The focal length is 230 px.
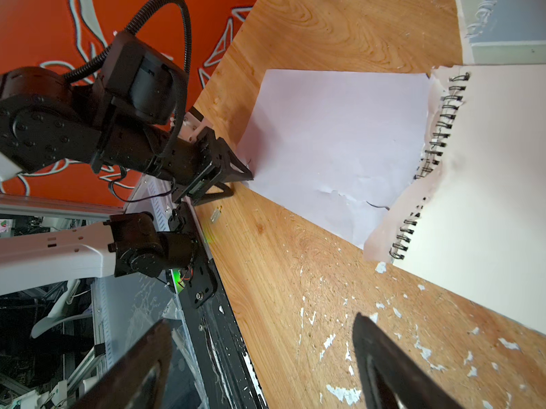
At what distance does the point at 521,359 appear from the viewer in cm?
19.0

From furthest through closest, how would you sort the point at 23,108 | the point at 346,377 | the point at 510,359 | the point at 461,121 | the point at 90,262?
1. the point at 90,262
2. the point at 346,377
3. the point at 461,121
4. the point at 510,359
5. the point at 23,108

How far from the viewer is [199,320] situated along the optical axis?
16.25 inches

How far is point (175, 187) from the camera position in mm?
331

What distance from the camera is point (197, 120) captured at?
36.4 cm

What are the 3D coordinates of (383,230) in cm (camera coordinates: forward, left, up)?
(25.7, -12.0, -2.6)

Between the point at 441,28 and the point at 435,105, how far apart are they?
0.082 meters

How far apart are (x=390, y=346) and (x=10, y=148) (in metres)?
0.279

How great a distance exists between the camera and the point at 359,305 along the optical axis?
263 mm

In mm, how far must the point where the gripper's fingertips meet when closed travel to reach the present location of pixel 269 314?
252

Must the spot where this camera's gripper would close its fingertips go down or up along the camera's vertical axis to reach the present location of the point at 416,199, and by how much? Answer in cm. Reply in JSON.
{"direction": "up", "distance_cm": 5.3}

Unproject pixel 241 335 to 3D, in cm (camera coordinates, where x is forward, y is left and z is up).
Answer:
(35.7, 5.0, -18.9)

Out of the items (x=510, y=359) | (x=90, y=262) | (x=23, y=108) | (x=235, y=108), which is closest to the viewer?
(x=23, y=108)

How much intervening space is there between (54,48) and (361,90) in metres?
0.514

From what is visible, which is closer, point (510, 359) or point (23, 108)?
point (23, 108)

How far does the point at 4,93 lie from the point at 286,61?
340 mm

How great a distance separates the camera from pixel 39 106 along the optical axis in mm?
171

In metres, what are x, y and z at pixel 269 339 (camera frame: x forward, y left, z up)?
(0.324, 0.007, -0.176)

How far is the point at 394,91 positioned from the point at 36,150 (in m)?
0.360

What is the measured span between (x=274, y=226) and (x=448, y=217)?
0.205 m

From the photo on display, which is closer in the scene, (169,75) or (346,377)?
(169,75)

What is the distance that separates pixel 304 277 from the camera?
1.005 feet

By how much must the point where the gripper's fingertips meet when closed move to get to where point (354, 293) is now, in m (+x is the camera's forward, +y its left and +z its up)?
(0.171, -0.096, -0.045)

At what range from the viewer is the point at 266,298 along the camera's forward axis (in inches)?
13.20

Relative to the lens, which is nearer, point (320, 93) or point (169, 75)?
point (169, 75)

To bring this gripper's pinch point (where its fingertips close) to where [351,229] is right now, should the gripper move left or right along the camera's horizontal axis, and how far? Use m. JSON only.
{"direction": "right", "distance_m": 0.097}

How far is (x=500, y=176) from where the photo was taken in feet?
0.689
